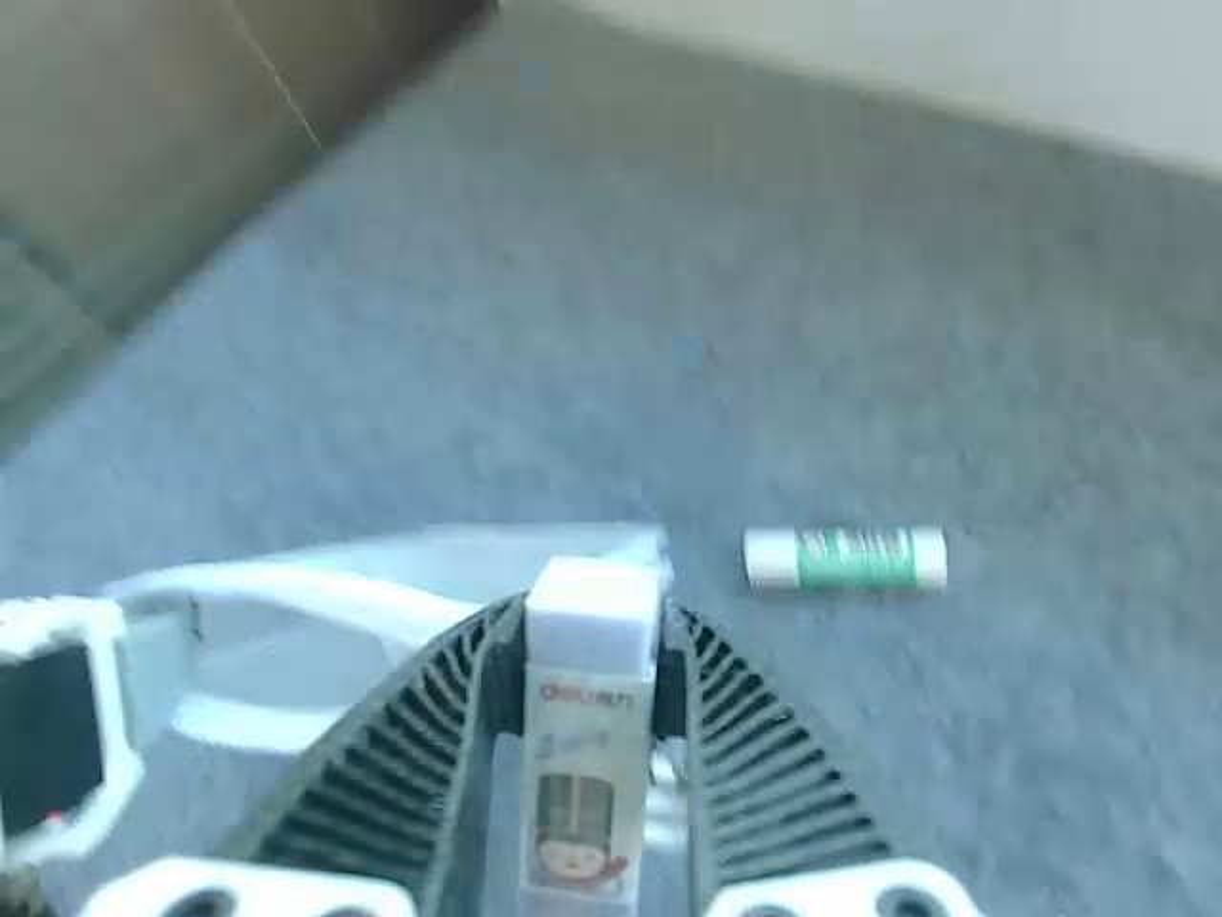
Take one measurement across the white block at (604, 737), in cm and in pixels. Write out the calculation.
True span ≈ 1.8 cm
Opposite edges: (524, 736), (650, 739)
Span in pixels = √((650 - 524)² + (739 - 736)²) = 126 px
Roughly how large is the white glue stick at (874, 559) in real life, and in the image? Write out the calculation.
True span ≈ 8.2 cm
Opposite edges: (743, 559), (948, 559)
Span in pixels = 948 - 743 = 205 px
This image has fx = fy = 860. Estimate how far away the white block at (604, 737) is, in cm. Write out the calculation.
Depth = focal length × true span / span in pixels = 860 × 1.8 / 126 = 12.3 cm
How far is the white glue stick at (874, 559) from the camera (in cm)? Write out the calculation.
Depth = focal length × true span / span in pixels = 860 × 8.2 / 205 = 34.4 cm
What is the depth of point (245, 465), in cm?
49.8
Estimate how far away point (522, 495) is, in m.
0.435
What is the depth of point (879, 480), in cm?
38.8
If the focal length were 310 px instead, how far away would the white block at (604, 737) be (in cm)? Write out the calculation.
Depth = focal length × true span / span in pixels = 310 × 1.8 / 126 = 4.4 cm
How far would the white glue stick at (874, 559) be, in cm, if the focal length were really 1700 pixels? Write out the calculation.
Depth = focal length × true span / span in pixels = 1700 × 8.2 / 205 = 68.0 cm
